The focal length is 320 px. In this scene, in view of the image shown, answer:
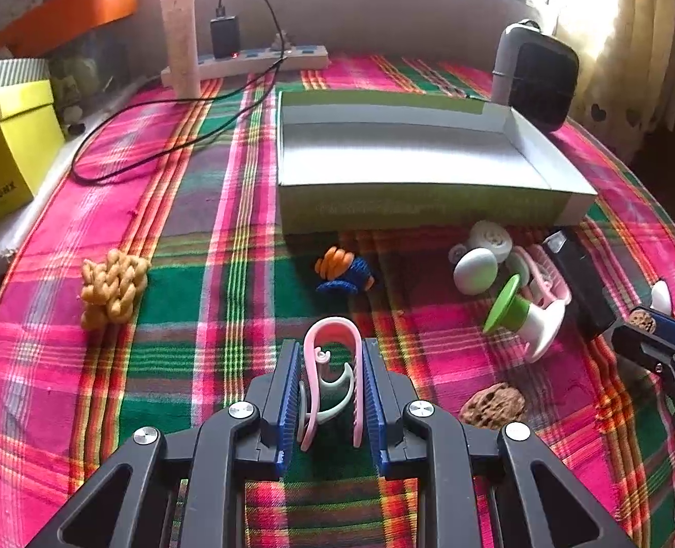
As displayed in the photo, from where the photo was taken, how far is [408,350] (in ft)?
0.468

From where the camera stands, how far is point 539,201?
0.593ft

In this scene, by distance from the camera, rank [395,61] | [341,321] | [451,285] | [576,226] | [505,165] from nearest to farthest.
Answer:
1. [341,321]
2. [451,285]
3. [576,226]
4. [505,165]
5. [395,61]

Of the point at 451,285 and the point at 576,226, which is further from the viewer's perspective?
the point at 576,226

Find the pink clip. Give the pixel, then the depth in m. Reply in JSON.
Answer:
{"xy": [312, 383], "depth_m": 0.105}

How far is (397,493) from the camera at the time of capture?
10.3 cm

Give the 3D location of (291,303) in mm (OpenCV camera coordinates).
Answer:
(-23, 15, 155)

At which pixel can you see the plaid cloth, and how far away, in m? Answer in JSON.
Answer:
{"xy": [164, 330], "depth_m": 0.141}

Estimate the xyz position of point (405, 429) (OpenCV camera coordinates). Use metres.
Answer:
(0.018, 0.041, 0.076)

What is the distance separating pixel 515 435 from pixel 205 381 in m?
0.122

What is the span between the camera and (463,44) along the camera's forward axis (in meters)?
0.515

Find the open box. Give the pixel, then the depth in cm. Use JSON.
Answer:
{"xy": [412, 160], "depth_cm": 24.0}

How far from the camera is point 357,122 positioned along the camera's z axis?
27.2cm

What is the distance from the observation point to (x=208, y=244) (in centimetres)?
17.6

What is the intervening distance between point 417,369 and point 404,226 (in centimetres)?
8.8

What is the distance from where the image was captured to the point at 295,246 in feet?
0.582

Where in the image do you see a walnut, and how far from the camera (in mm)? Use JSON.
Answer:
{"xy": [494, 404], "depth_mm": 103}

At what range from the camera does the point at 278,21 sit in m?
0.444

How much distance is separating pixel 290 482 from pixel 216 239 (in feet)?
0.453

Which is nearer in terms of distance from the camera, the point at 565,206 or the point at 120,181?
the point at 565,206

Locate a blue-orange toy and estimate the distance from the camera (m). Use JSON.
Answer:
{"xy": [345, 270], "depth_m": 0.148}

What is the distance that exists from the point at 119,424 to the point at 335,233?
0.509 feet
